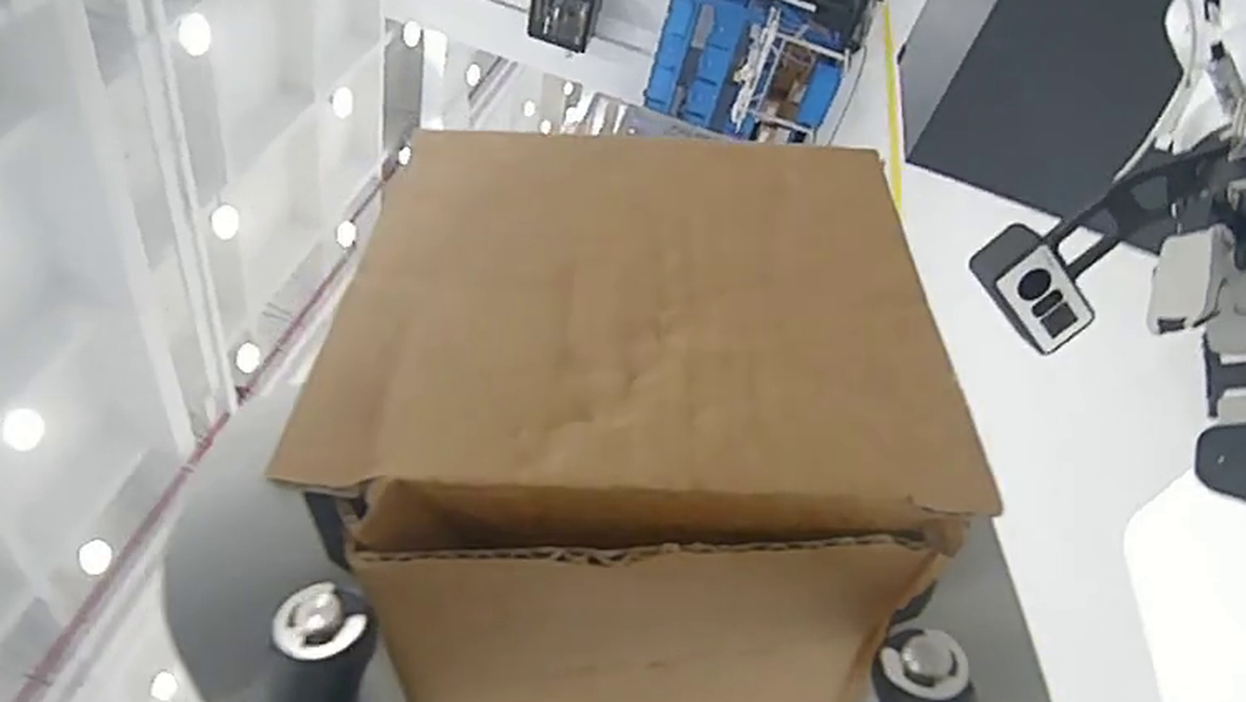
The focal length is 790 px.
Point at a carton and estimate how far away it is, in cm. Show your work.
Location: (614, 370)
Opposite edges: (278, 445), (982, 450)
Apparent size = √((982 − 278)² + (450 − 445)²) = 704 px
True size ≈ 8.6 cm
Depth = focal length × true size / apparent size = 790 × 8.6 / 704 = 9.7 cm
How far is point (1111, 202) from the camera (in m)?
0.398
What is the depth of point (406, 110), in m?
7.004
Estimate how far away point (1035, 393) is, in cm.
224.7
